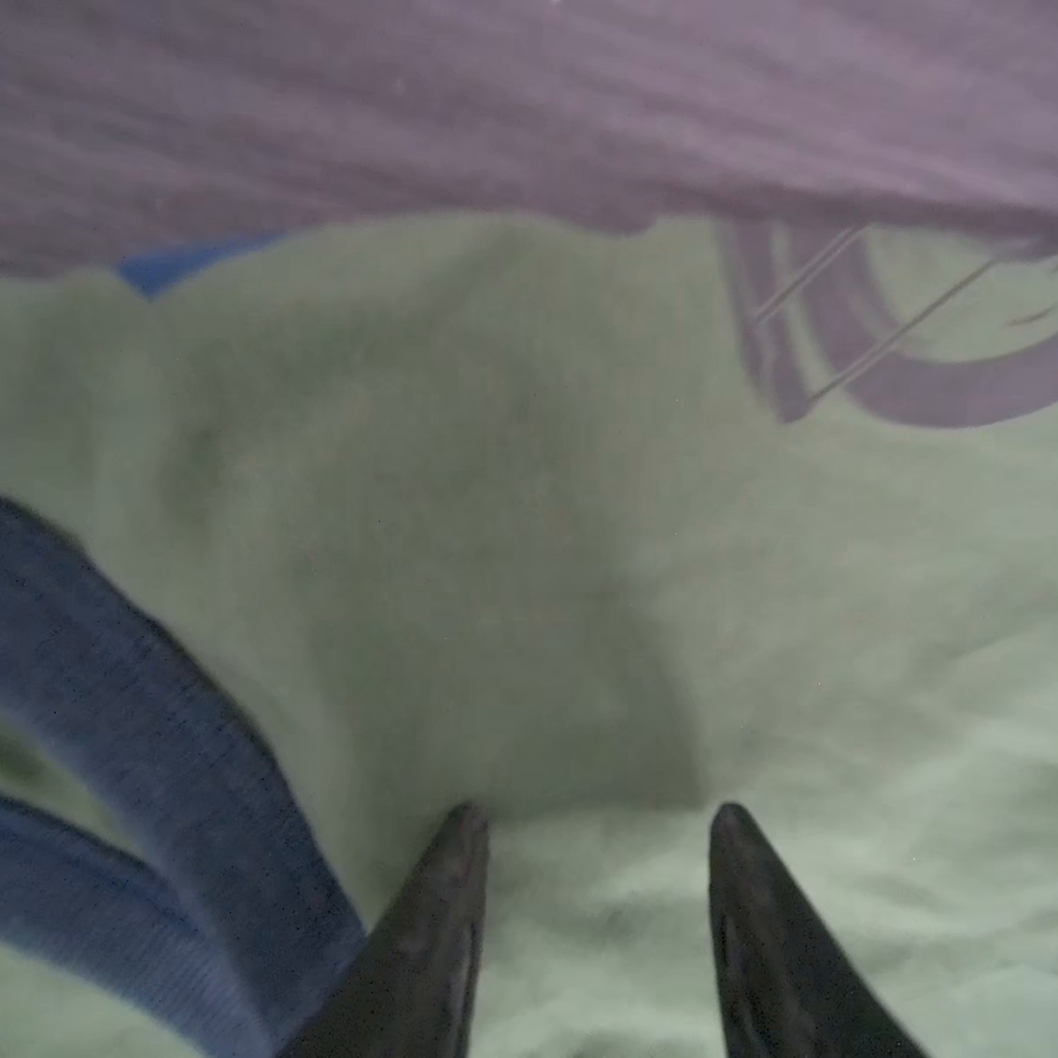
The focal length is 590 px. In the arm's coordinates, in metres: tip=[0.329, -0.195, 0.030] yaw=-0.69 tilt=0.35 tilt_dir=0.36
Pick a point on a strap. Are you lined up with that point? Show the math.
Strap: at (122, 703)
Spot straight below the gripper: (566, 818)
Offset right in the image ≈ -0.069 m
Offset up in the image ≈ 0.024 m
Image right, in the arm's axes = (cos(yaw), sin(yaw)) = (cos(-0.69), sin(-0.69)) = (0.771, -0.637)
Image up, in the arm's axes = (-sin(yaw), cos(yaw)) = (0.637, 0.771)
Move = offset right × image right + offset up × image up = -0.069 × (0.771, -0.637) + 0.024 × (0.637, 0.771) = (-0.038, 0.062) m
Goal = tip + move = (0.329, -0.195) + (-0.038, 0.062) = (0.291, -0.133) m
Distance to move = √((-0.038)² + 0.062²) = 0.073 m
Lined up (within 0.02 m)? 0.073 ≥ 0.02, so no
